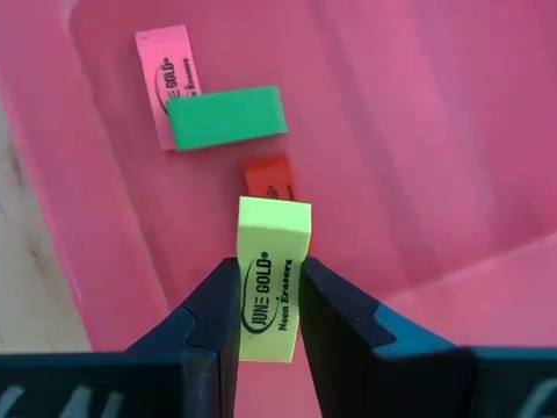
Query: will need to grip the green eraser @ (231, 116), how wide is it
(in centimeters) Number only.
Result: 2.0
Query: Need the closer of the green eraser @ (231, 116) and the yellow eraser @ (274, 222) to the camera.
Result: yellow eraser
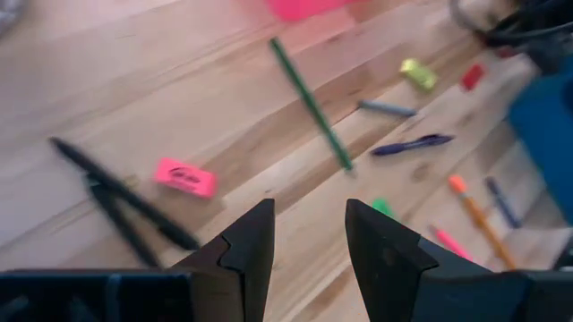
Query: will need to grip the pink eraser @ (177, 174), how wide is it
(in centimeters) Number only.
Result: 2.1
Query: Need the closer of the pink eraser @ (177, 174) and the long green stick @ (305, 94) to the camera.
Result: pink eraser
